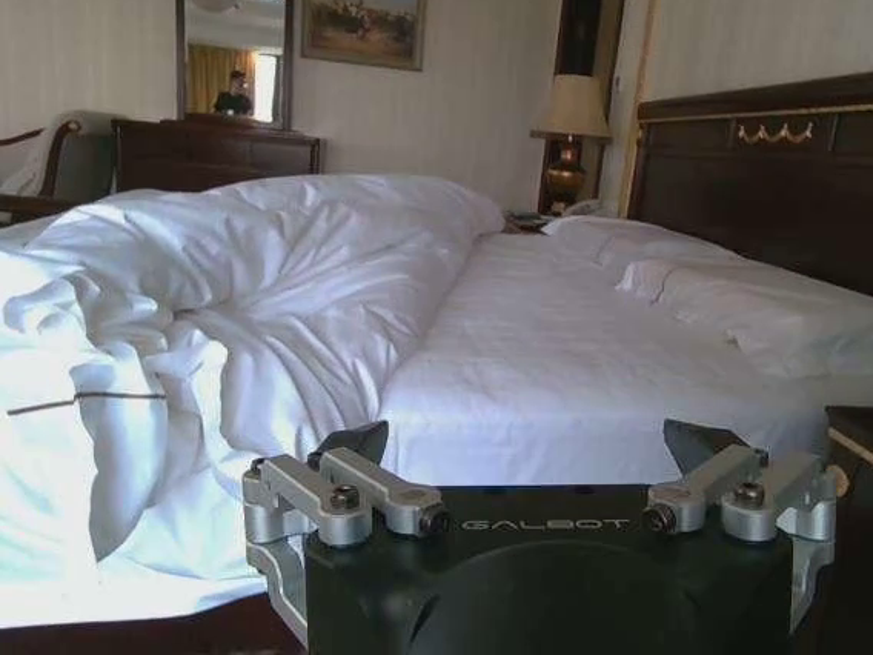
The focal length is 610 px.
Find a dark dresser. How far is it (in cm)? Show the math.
Pixel: (169, 156)
Opposite edges: (116, 155), (320, 152)
Size in the image = sqrt((320 - 116)^2 + (155 - 152)^2) = 204 px
Physical size ≈ 114.4 cm
Distance from the camera = focal length * physical size / size in the image = 610 * 114.4 / 204 = 342.1 cm
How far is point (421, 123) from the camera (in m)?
4.193
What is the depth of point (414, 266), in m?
1.131
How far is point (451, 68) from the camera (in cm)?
414.1
